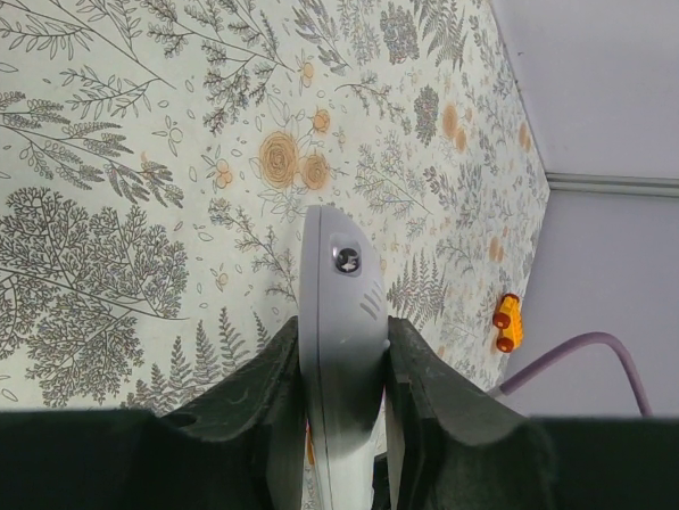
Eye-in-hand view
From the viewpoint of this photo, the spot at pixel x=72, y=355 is 24.9 centimetres away.
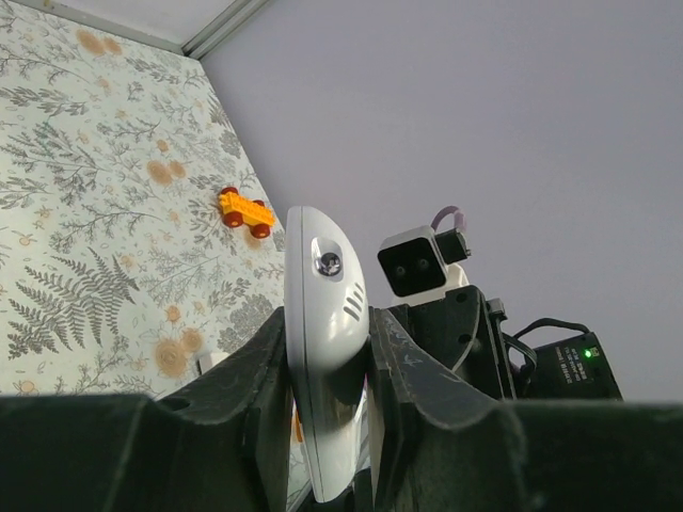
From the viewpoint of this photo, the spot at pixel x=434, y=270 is 32.5 centimetres away.
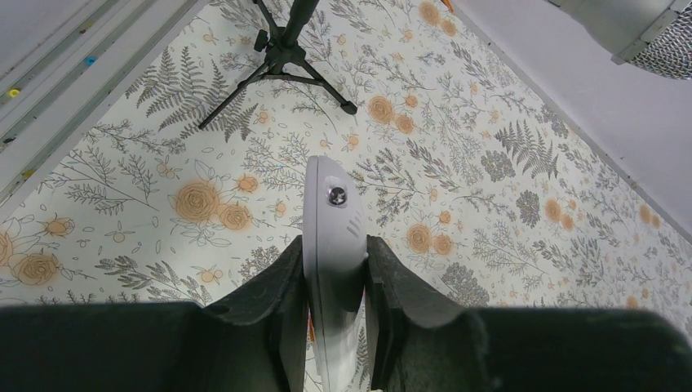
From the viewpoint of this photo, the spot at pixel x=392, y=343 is 7.9 centimetres away.
